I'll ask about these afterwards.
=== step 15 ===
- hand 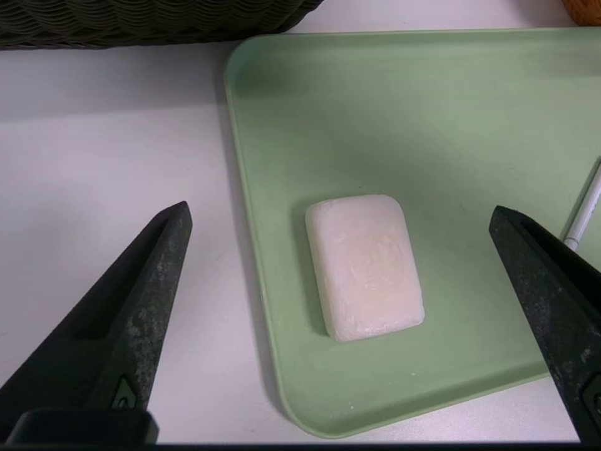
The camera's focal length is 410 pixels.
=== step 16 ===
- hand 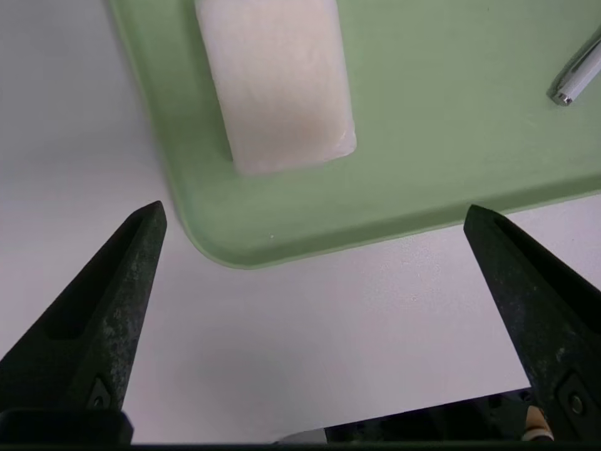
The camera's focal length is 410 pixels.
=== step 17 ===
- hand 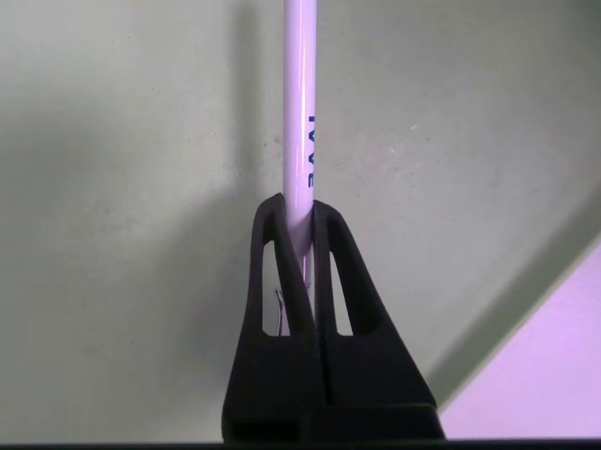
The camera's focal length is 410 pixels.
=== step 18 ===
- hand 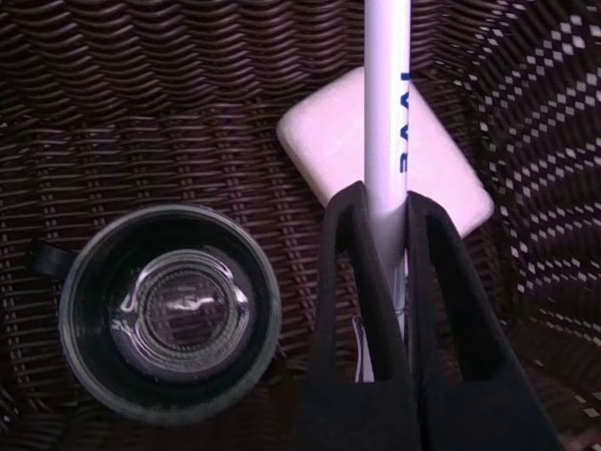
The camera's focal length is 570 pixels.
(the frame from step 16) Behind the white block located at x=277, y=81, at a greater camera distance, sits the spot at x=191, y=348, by 0.077 metres.
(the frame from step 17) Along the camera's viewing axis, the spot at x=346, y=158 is 0.154 metres out.
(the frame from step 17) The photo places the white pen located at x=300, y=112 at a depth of 0.109 metres.
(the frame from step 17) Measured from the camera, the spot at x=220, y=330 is 0.161 metres away.
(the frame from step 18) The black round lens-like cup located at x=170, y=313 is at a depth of 0.250 metres.
